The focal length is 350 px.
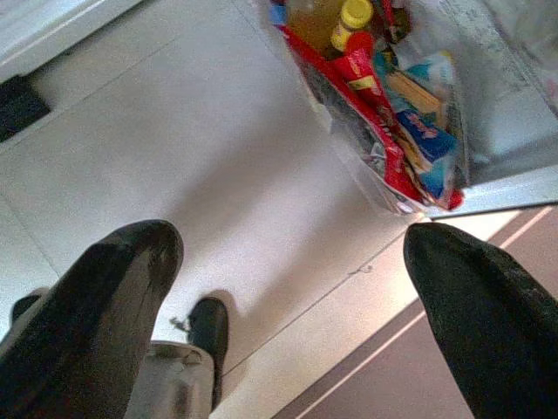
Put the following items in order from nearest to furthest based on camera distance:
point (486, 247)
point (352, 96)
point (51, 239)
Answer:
point (486, 247) → point (352, 96) → point (51, 239)

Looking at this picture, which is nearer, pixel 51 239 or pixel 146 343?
pixel 146 343

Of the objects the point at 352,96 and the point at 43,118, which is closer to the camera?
the point at 352,96

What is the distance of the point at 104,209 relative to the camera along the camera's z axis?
659mm

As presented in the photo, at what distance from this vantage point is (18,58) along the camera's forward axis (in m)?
0.60

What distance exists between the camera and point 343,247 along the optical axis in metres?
0.68

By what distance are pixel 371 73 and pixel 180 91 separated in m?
0.42

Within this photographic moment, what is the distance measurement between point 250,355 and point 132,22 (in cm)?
67.6

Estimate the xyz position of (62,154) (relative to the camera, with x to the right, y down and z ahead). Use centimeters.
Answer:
(-40.8, -9.5, 66.0)

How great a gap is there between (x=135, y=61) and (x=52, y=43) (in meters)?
0.14

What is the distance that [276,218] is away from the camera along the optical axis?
67.4 centimetres

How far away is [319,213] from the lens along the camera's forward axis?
2.223 ft

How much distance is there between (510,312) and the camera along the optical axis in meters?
0.06

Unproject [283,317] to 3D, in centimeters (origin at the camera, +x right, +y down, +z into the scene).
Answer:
(0.8, 21.0, 66.5)

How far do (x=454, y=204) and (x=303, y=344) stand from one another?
0.39 meters

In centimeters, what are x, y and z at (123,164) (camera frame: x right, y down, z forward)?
(-29.5, -7.7, 66.6)

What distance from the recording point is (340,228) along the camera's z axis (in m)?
0.68

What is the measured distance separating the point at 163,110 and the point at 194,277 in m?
0.32

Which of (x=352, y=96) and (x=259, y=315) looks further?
(x=259, y=315)

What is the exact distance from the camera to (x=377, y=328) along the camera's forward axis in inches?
26.03

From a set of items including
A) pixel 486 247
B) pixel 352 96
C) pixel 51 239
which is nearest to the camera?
pixel 486 247

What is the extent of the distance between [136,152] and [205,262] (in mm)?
246

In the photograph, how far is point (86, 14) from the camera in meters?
0.61
